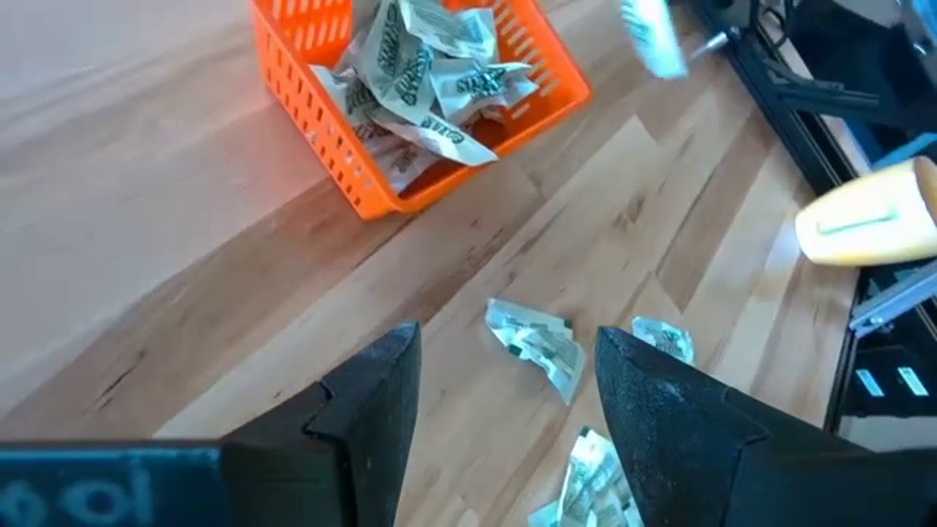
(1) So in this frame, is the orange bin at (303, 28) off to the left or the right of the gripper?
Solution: left
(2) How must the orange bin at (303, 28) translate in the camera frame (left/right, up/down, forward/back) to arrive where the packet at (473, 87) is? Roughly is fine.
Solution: right by 3 in, then down by 1 in, then forward by 1 in
